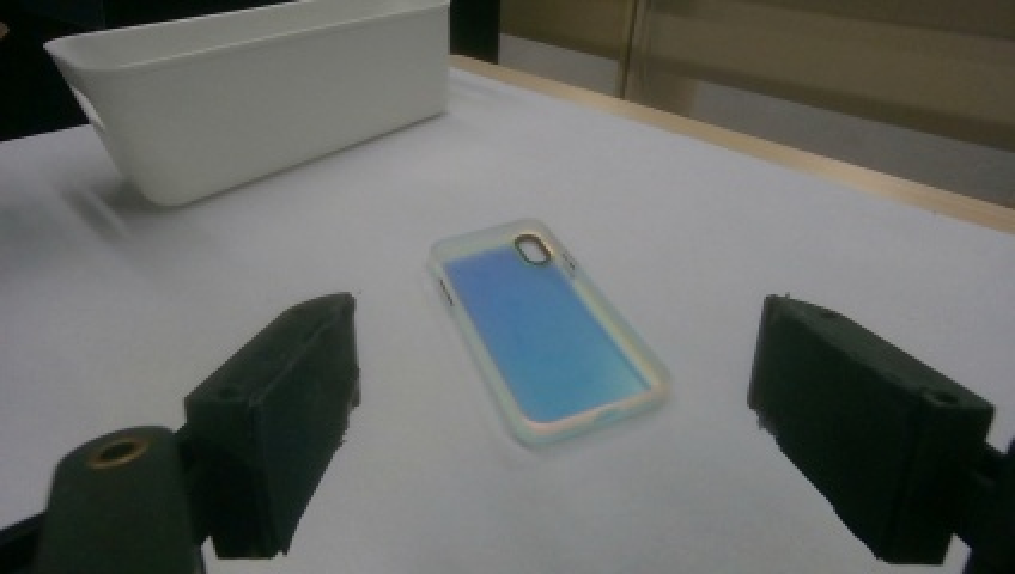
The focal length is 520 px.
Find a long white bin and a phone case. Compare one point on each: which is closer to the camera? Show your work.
Long white bin: pixel (223, 96), depth ≈ 33.3 cm
Phone case: pixel (575, 376), depth ≈ 23.8 cm
Comparison: 23.8 < 33.3
Closer to the camera: phone case
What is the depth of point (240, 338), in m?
0.256
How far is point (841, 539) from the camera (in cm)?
17.9
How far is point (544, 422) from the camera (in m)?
0.219
